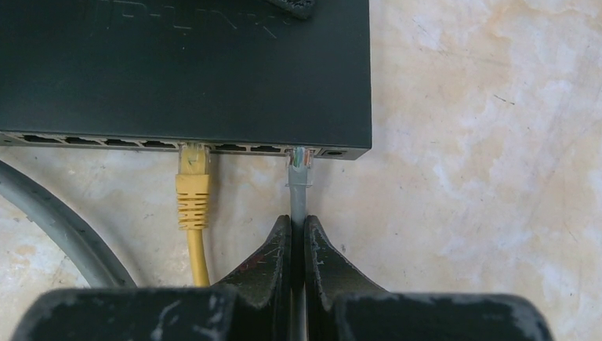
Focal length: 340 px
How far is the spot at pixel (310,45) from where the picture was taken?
141 mm.
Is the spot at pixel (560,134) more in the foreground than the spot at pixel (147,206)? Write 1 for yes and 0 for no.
0
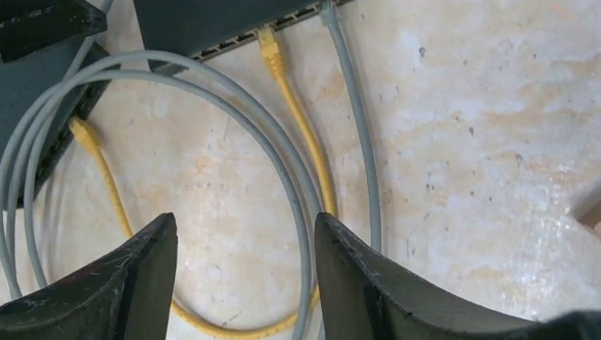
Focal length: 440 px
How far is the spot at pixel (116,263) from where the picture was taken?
93 mm.
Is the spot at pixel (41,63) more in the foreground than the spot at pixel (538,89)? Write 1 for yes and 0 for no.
0
